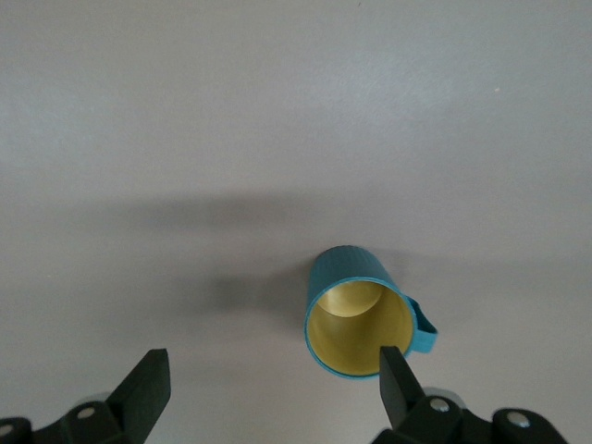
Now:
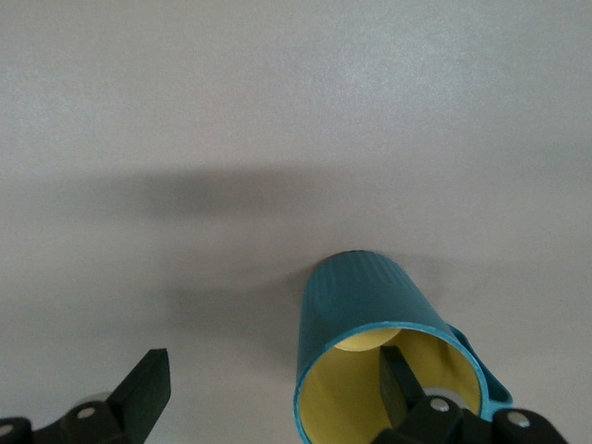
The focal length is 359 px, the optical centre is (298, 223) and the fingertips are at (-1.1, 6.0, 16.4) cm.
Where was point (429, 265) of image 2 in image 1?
[395, 256]
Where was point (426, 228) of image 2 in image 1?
[393, 231]
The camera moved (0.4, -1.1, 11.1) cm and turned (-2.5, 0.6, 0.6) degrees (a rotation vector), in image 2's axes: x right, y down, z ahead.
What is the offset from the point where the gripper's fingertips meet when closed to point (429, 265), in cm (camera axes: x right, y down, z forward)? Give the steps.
Same point in image 1: (395, 256)
Lens distortion: small
Without the rotation = (395, 256) rotated by (2.5, -0.6, -0.6) degrees = (391, 239)
Disparity in x = 391 - 429 = -38 px
Pixels from centre = 391 - 298 = 93 px
Depth = (focal length · move right - pixels from centre · move ahead) / disparity = (359 · 0.4 - 93 · 11.1) / (-38) = (143.6 - 1032.3) / (-38) = -888.7 / (-38) = 23.4 cm
Right of the camera = (x - centre x) · depth / focal length = (429 - 298) · 23.4 / 359 = 8.5 cm
Down from the camera = (y - centre y) · depth / focal length = (265 - 223) · 23.4 / 359 = 2.7 cm
From the fingertips = (right, down, depth) - fingertips = (8.5, 2.7, 23.4) - (-1.1, 6.0, 16.4) = (9.6, -3.3, 7.0) cm
Between the fingers? no
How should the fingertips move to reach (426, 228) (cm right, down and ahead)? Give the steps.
Same point in image 1: (393, 231)
Lens distortion: small
Without the rotation = (393, 231) rotated by (2.5, -0.6, -0.6) degrees = (389, 214)
Disparity in x = 389 - 426 = -37 px
Pixels from centre = 389 - 298 = 91 px
Depth = (focal length · move right - pixels from centre · move ahead) / disparity = (359 · 0.4 - 91 · 11.1) / (-37) = (143.6 - 1010.1) / (-37) = -866.5 / (-37) = 23.4 cm
Right of the camera = (x - centre x) · depth / focal length = (426 - 298) · 23.4 / 359 = 8.3 cm
Down from the camera = (y - centre y) · depth / focal length = (228 - 223) · 23.4 / 359 = 0.3 cm
From the fingertips = (right, down, depth) - fingertips = (8.3, 0.3, 23.4) - (-1.1, 6.0, 16.4) = (9.4, -5.7, 7.0) cm
Between the fingers? no
